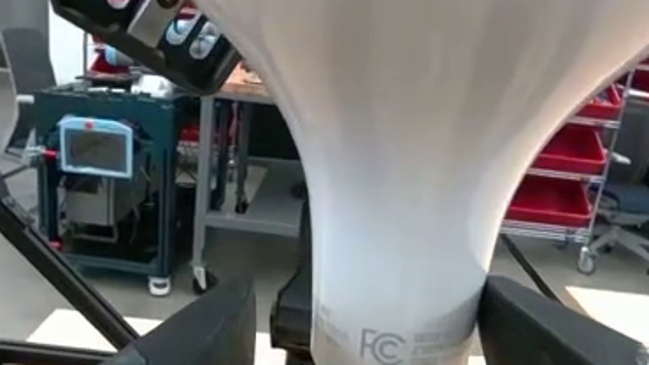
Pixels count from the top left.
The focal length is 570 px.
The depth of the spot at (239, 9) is 0.08 metres.
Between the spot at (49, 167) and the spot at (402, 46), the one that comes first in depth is the spot at (402, 46).
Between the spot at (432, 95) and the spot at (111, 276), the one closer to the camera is the spot at (432, 95).
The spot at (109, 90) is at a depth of 2.28 metres.
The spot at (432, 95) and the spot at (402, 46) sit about 0.01 metres from each other.
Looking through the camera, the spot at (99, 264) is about 2.40 metres away.
